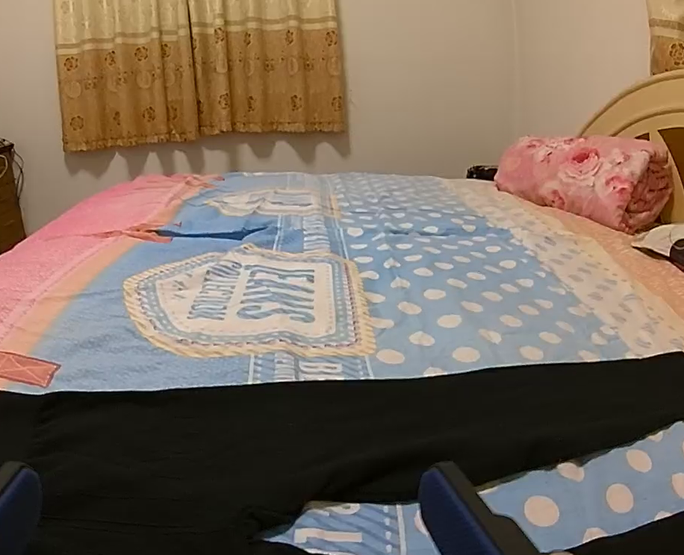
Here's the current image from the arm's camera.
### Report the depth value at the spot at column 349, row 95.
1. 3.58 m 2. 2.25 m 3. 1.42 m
2

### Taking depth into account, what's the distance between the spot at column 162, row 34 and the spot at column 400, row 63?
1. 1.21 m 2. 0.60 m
1

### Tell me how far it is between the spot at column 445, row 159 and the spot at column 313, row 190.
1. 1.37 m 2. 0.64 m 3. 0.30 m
1

